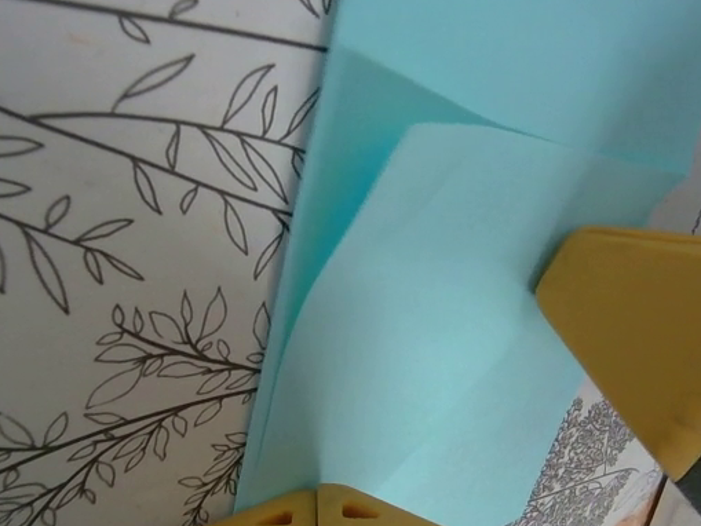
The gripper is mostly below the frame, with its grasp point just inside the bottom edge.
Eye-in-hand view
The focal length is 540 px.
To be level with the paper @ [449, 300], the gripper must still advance 1.4 cm.
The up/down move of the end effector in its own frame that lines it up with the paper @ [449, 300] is 3.4 cm up.
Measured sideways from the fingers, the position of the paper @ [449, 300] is 2.2 cm to the right.
